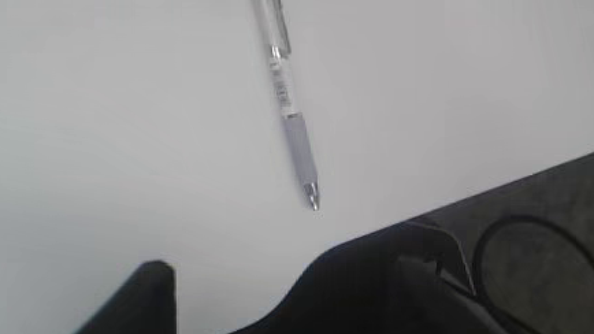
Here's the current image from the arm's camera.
Query: Report the depth value at the pen. I need it in cm. Number only.
Result: 37.5
Query: How far across, left or right, is the pen from the jaws (cm)?
Result: 0.3 right
